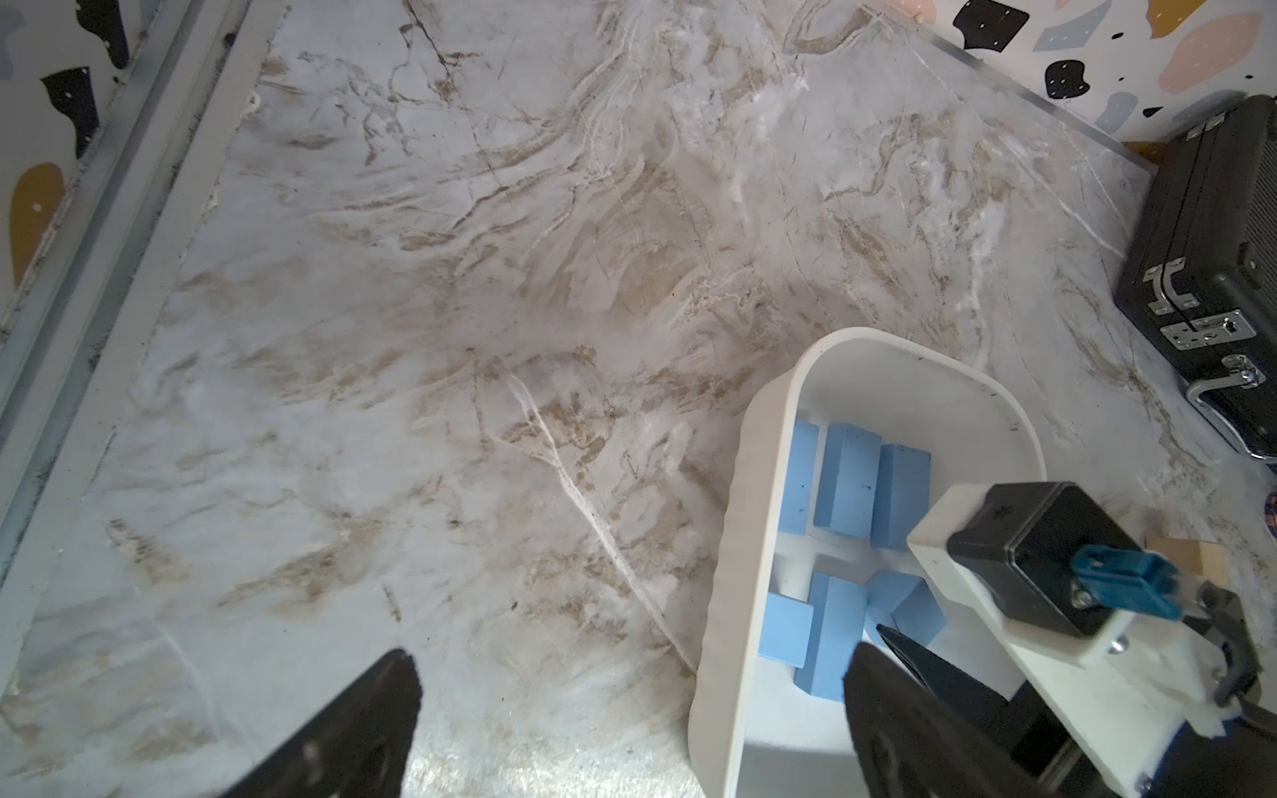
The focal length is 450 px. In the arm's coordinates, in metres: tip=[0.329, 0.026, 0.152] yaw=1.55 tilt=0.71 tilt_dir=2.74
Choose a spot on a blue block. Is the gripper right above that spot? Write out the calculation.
Blue block: pixel (849, 469)
Going straight down, the gripper lands at: (549, 568)
Gap right in the picture ~ 0.170 m
Gap up in the picture ~ 0.047 m
Picture right, in the arm's axes = (cos(yaw), sin(yaw)) = (cos(1.55), sin(1.55)) = (0.021, 1.000)
Picture up, in the arm's axes = (-sin(yaw), cos(yaw)) = (-1.000, 0.021)
Move = gap right * picture right + gap up * picture up = 0.170 * (0.021, 1.000) + 0.047 * (-1.000, 0.021) = (-0.043, 0.171) m
Target = tip + move = (0.329, 0.026) + (-0.043, 0.171) = (0.286, 0.197) m
Length of the move = sqrt((-0.043)**2 + 0.171**2) = 0.176 m
Lined up (within 0.02 m)? 0.176 >= 0.02, so no
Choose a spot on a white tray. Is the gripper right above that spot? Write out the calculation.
White tray: pixel (769, 741)
Going straight down, the gripper lands at: (549, 568)
Gap right in the picture ~ 0.120 m
Gap up in the picture ~ -0.090 m
Picture right, in the arm's axes = (cos(yaw), sin(yaw)) = (cos(1.55), sin(1.55)) = (0.021, 1.000)
Picture up, in the arm's axes = (-sin(yaw), cos(yaw)) = (-1.000, 0.021)
Move = gap right * picture right + gap up * picture up = 0.120 * (0.021, 1.000) + (-0.090) * (-1.000, 0.021) = (0.093, 0.118) m
Target = tip + move = (0.329, 0.026) + (0.093, 0.118) = (0.422, 0.144) m
Length of the move = sqrt(0.093**2 + 0.118**2) = 0.150 m
Lined up (within 0.02 m)? 0.150 >= 0.02, so no
